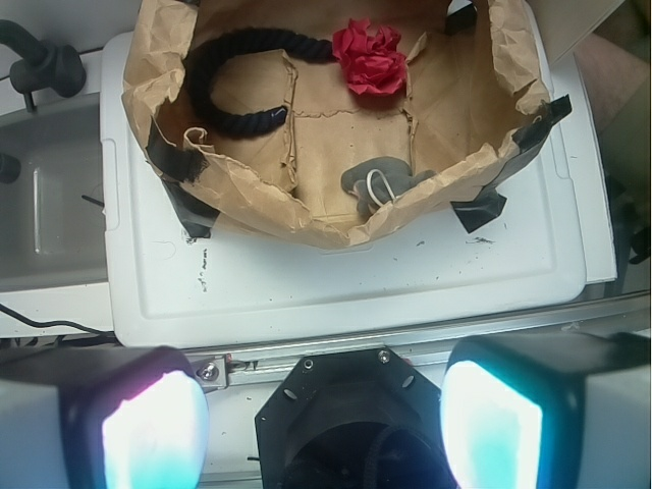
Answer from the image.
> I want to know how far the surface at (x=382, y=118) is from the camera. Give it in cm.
I'd say 28.9 cm.
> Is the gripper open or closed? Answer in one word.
Open
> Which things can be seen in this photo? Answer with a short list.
paper bag, black rope, crumpled red paper, grey object, white lid, sink, faucet, gripper
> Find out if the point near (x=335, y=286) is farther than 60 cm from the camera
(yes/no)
No.
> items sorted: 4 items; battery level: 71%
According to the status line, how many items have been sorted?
4 items
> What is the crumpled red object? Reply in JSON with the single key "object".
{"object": "crumpled paper"}
